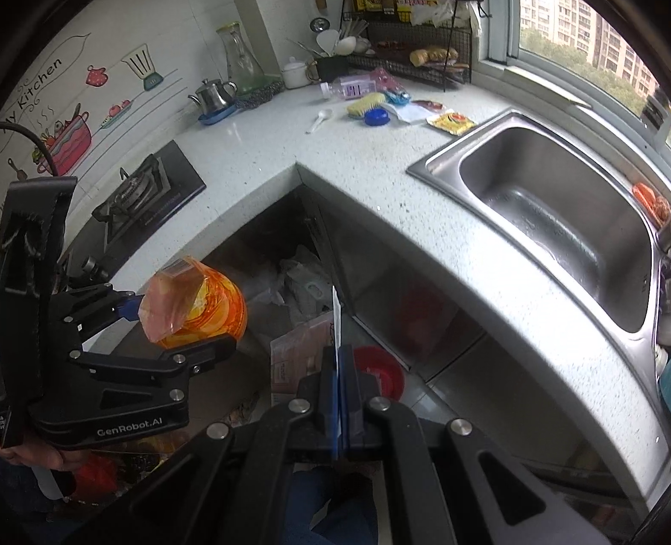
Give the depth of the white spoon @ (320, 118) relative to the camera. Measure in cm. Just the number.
43.9
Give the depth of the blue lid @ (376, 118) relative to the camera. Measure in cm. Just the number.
38.9
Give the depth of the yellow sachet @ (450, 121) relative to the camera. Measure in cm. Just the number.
37.6
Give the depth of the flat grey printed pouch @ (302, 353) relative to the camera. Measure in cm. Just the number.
14.0
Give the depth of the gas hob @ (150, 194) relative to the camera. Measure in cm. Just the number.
43.9
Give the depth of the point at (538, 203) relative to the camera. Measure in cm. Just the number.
45.8
